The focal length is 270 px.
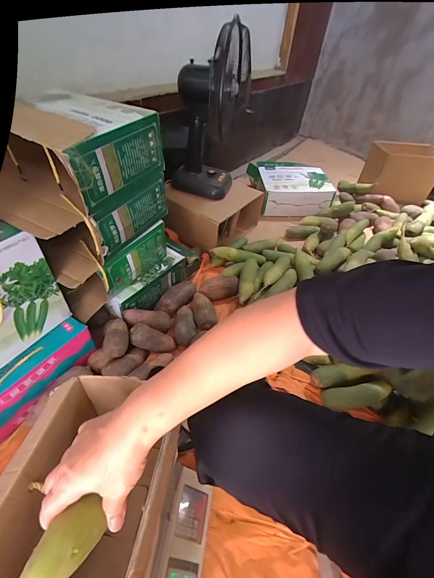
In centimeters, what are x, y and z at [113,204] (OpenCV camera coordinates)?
(-23.5, -19.2, 61.4)

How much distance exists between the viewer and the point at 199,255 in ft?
3.739

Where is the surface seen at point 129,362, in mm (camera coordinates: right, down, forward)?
(-238, 199, 735)

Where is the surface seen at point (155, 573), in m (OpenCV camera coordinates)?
(-0.097, 0.447, 0.426)

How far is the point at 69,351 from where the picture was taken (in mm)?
676

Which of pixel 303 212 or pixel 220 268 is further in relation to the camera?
pixel 303 212

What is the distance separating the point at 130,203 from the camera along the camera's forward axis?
0.665 meters

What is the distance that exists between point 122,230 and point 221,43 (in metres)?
0.707

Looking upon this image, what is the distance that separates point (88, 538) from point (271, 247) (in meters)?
1.096

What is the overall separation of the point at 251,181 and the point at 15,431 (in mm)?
1553

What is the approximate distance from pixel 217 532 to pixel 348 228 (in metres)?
1.212

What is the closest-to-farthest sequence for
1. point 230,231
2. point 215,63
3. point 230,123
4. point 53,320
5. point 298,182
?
1. point 53,320
2. point 215,63
3. point 230,123
4. point 230,231
5. point 298,182

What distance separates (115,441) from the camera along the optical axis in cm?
24.1

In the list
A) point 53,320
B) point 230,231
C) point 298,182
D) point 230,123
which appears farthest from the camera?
point 298,182

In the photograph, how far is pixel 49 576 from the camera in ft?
0.709

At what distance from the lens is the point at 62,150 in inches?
18.46

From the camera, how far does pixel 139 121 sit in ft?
1.991

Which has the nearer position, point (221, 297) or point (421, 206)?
point (221, 297)

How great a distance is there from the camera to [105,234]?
63.4cm

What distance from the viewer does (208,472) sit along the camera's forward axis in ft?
0.948

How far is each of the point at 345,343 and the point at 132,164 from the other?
1.920ft

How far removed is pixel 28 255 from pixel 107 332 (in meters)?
0.281
